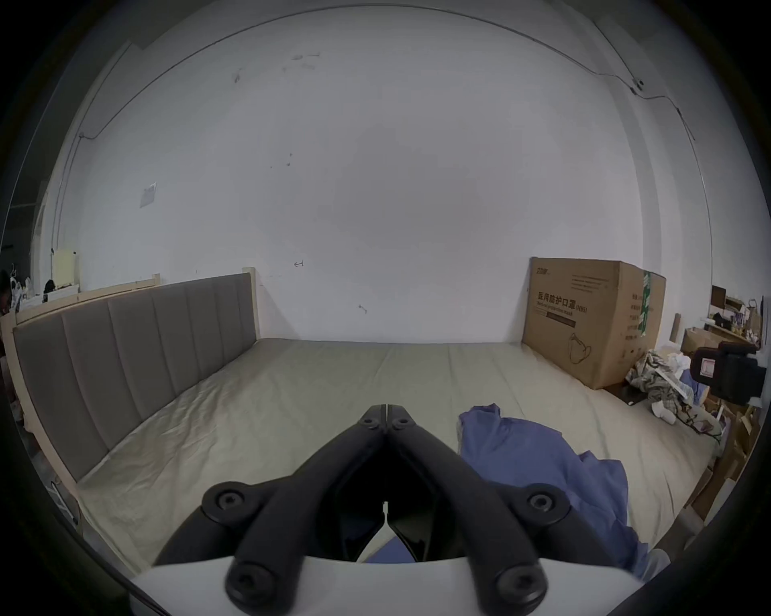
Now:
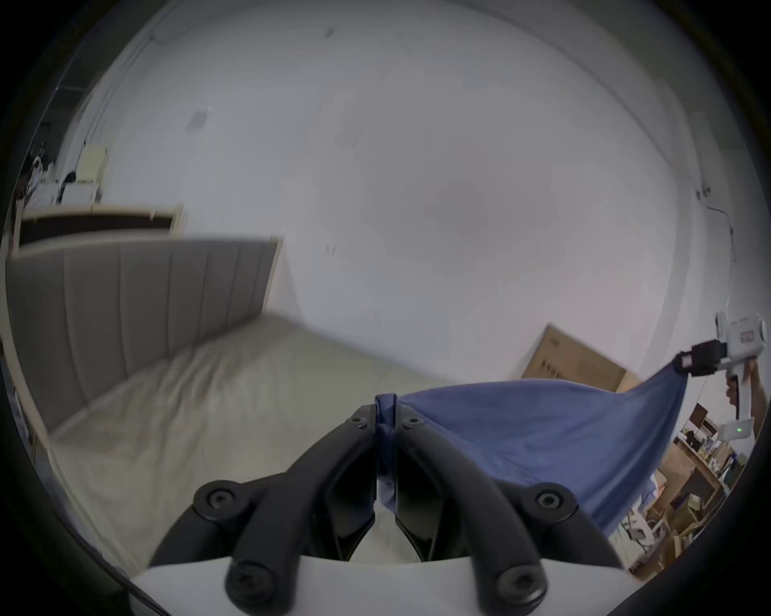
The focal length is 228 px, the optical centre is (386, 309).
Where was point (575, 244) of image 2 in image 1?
[526, 173]
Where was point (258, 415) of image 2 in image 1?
[264, 421]
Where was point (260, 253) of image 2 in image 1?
[236, 286]
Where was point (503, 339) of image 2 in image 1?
[491, 286]
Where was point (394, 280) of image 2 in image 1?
[364, 267]
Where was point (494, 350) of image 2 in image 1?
[486, 300]
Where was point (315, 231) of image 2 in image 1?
[280, 250]
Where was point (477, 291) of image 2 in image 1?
[446, 250]
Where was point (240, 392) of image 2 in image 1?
[245, 406]
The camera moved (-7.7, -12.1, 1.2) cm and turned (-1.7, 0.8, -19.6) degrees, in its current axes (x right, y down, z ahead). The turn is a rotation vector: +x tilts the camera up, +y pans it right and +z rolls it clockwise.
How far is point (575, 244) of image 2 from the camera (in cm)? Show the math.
In image 1: (526, 173)
Lens distortion: too large to triangulate
Estimated depth ≈ 95.1 cm
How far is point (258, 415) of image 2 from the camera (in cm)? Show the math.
In image 1: (264, 421)
Lens distortion: too large to triangulate
Estimated depth ≈ 49.1 cm
